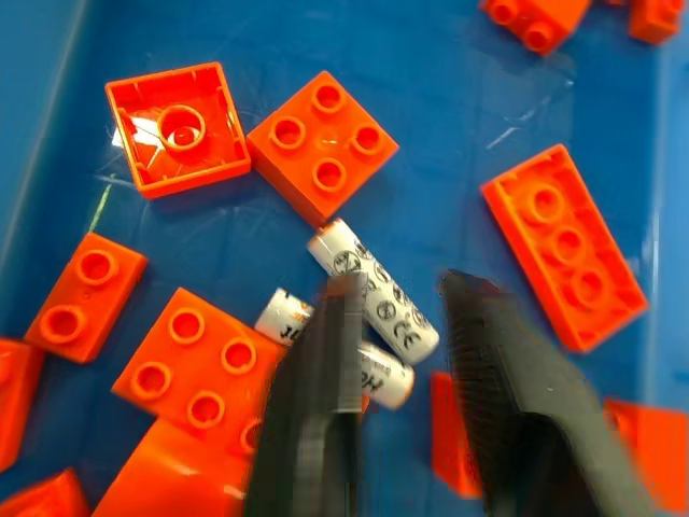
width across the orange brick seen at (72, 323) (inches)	0.6
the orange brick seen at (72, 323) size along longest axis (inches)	1.2
